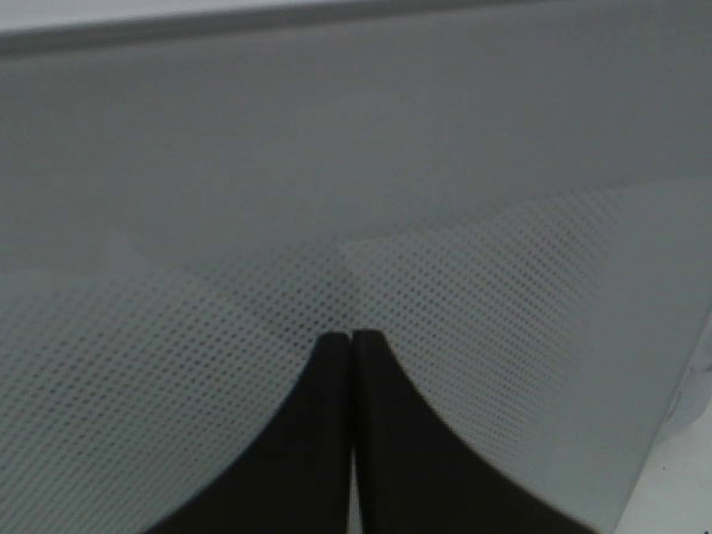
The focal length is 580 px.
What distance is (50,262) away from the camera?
3.94 inches

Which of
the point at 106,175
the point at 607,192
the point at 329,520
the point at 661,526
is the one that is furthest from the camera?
the point at 661,526

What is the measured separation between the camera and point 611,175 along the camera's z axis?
135mm

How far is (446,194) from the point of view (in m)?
0.122

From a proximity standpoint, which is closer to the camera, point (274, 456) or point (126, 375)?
point (274, 456)

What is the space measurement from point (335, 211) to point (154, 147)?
0.036 meters

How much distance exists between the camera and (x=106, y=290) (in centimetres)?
10.6

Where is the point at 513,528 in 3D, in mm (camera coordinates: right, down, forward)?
(15, 26, 59)

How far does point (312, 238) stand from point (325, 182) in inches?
0.46

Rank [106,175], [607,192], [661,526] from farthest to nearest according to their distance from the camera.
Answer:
1. [661,526]
2. [607,192]
3. [106,175]

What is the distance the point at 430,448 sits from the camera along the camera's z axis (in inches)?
3.06

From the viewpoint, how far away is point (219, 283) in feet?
0.371

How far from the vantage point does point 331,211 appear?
0.375 feet

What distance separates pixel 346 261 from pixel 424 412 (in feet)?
0.139

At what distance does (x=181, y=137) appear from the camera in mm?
98

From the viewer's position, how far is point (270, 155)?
10.5 centimetres

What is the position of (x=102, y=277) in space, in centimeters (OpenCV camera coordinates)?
(-4.5, 0.2, 10.4)

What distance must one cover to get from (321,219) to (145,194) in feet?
0.108

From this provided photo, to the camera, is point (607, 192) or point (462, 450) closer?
point (462, 450)

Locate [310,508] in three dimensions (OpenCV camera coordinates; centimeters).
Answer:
(-0.5, 2.6, 6.4)

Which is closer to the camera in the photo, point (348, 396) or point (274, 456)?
point (274, 456)
